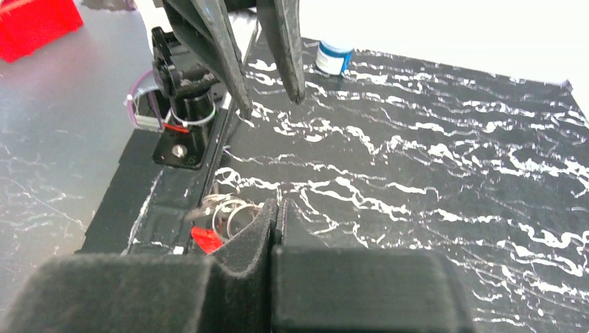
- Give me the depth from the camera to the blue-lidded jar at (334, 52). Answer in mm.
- Roughly 543 mm from the viewpoint.
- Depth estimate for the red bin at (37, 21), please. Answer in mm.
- Depth: 495 mm.
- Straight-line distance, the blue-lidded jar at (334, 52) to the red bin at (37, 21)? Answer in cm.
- I'd say 50 cm.
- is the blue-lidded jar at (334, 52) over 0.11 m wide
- no
